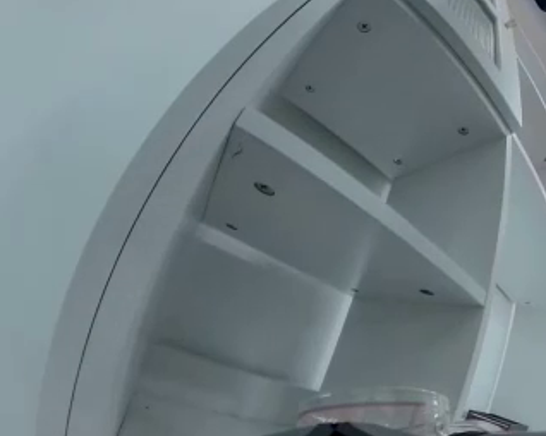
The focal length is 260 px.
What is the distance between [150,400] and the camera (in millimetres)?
255

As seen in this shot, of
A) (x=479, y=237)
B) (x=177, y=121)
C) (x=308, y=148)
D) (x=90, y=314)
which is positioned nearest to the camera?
(x=90, y=314)

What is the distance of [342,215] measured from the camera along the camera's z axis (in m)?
0.17

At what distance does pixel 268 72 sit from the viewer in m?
0.15

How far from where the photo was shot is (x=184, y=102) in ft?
0.43

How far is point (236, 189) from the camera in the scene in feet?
0.69

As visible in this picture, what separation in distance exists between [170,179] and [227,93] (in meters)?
0.05

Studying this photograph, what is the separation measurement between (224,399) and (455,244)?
36.6 cm

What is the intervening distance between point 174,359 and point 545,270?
0.81 m

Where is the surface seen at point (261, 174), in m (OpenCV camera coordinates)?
(-0.007, -0.028, 0.172)

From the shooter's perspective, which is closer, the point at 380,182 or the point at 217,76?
the point at 217,76

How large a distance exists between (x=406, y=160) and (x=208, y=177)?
1.229 ft

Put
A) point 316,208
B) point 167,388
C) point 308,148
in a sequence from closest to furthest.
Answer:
point 308,148 < point 316,208 < point 167,388

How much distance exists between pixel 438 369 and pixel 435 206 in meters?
0.23

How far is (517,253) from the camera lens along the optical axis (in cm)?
44.5

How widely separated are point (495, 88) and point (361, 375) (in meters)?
0.41

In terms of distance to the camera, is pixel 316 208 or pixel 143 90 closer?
pixel 316 208

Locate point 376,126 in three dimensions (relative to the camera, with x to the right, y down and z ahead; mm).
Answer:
(155, -151, 395)

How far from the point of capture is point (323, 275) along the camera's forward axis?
346 millimetres

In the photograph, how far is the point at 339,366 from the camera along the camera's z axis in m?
0.33

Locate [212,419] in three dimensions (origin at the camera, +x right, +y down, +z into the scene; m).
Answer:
(-0.090, 0.245, 0.263)

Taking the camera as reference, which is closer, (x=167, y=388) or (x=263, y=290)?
(x=167, y=388)

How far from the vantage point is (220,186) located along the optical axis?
21.5 cm
